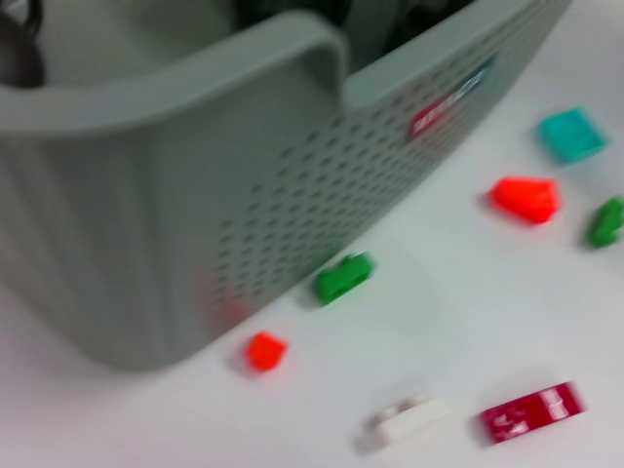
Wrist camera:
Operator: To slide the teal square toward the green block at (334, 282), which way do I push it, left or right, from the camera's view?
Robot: left
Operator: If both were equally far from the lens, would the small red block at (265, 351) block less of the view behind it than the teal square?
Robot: yes
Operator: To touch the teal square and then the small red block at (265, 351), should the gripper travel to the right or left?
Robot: left
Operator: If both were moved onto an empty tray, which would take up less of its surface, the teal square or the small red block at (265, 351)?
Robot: the small red block
